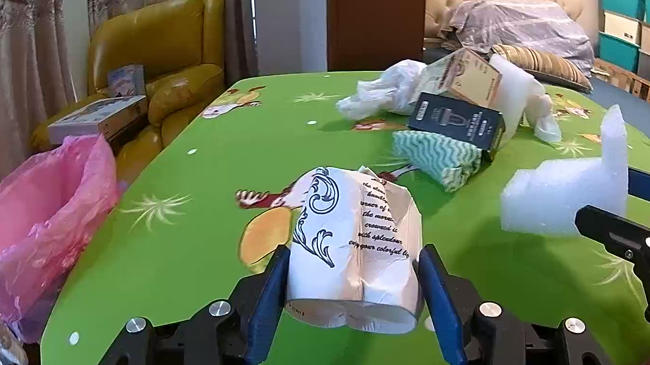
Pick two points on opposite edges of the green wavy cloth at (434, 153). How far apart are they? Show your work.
Actual size ~ 3.5 cm
Edges: (428, 176), (441, 134)
Size in pixels = sqrt((441 - 428)**2 + (176 - 134)**2) = 44 px
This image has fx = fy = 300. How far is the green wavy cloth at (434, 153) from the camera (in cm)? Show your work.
Depth = focal length * actual size / size in pixels = 300 * 3.5 / 44 = 23.9 cm
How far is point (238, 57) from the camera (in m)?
1.511
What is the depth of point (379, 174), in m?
0.252
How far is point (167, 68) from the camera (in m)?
1.166
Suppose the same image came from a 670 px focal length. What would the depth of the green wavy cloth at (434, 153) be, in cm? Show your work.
Depth = focal length * actual size / size in pixels = 670 * 3.5 / 44 = 53.3 cm
